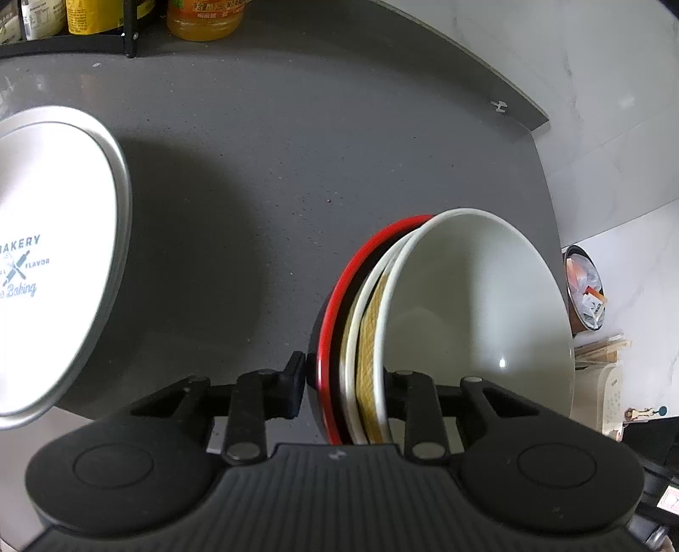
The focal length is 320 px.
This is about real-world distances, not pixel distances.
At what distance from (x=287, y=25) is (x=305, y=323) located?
1.121 feet

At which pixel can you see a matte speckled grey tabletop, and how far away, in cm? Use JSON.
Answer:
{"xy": [263, 170], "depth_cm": 22.2}

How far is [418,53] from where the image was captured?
360mm

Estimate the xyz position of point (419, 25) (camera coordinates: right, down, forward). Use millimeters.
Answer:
(114, -356, 317)

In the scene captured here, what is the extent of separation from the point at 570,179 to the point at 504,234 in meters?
0.656

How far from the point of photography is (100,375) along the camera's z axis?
14.5 cm

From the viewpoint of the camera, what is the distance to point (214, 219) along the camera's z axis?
7.80 inches

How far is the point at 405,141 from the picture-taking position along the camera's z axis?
0.292 metres

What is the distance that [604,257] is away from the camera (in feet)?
2.351

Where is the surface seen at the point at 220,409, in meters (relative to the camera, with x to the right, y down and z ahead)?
(-0.037, 0.040, 0.090)

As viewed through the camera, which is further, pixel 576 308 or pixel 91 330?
pixel 576 308

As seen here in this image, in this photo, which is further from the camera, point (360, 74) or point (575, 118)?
point (575, 118)

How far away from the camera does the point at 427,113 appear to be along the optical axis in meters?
0.323

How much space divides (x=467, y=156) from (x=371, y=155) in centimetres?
14.4

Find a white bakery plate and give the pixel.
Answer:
(55, 255)

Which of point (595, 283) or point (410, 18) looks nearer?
point (410, 18)

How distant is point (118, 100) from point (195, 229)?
14.9cm

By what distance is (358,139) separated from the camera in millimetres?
267

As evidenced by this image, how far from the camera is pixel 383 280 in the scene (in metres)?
0.114
